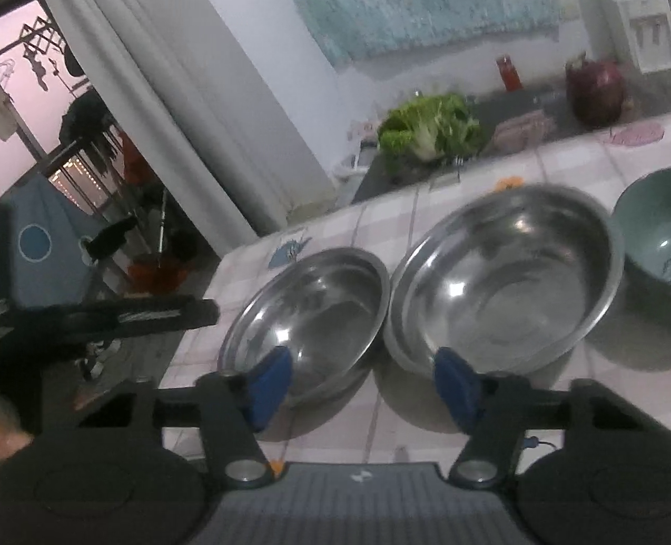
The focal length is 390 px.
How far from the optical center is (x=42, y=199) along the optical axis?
1.871 meters

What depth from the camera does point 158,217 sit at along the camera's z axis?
175.8 cm

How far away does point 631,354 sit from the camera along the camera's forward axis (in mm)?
185

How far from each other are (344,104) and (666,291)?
2.064 meters

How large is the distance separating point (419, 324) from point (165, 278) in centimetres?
207.2

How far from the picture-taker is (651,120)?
30.7cm

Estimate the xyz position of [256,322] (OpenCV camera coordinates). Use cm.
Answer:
(-7.4, 4.7, 36.4)

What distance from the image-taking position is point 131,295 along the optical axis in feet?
7.216

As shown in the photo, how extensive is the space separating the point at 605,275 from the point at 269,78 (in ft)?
5.432

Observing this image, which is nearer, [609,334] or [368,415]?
[609,334]

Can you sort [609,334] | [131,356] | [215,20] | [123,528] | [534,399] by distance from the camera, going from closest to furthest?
[123,528], [534,399], [609,334], [215,20], [131,356]

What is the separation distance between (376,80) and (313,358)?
1.943 meters

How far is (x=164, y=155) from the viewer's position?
1461 mm

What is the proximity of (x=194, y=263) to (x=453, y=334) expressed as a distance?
6.851 ft

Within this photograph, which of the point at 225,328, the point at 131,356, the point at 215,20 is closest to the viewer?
the point at 225,328

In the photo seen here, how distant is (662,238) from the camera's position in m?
0.202

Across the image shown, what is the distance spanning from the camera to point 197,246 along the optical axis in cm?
220.1

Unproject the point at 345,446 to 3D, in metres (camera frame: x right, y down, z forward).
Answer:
(0.006, 0.123, 0.259)

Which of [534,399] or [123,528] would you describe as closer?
[123,528]

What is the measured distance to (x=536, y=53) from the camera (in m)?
1.510

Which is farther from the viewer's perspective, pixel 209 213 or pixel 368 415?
pixel 209 213

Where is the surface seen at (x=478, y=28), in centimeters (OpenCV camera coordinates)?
(66.6, -116.6, 152.6)

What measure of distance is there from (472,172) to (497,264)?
0.173 metres
